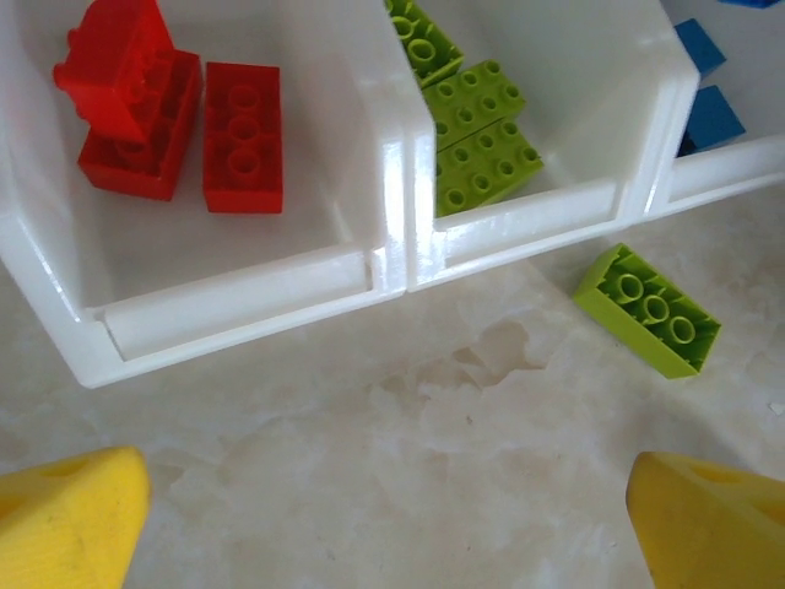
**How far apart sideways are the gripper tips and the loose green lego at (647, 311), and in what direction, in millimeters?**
Relative to the jaws, the side-to-side position of the loose green lego at (647, 311) is 122 millimeters to the right.

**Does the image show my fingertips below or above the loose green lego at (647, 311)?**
The fingertips appear below the loose green lego at (647, 311) in the image.

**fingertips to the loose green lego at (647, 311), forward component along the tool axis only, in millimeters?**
The forward distance from the fingertips along the gripper's pointing direction to the loose green lego at (647, 311) is 133 millimeters.

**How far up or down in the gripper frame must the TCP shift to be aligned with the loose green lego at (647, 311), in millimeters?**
The TCP, moving up or down in the gripper's frame to center on the loose green lego at (647, 311), needs to go 33 millimeters down.

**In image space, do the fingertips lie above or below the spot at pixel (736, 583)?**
The fingertips appear above the spot at pixel (736, 583) in the picture.

